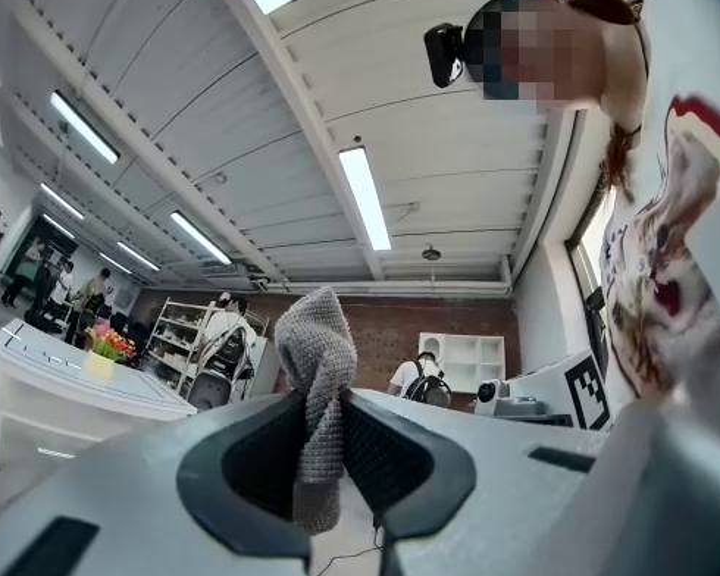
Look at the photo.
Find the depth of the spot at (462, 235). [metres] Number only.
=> 2.653
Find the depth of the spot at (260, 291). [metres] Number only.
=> 4.351
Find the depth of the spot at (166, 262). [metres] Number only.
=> 4.643
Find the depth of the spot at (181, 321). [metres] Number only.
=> 3.898
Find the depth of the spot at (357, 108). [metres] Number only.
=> 1.500
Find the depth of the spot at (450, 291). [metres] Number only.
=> 3.130
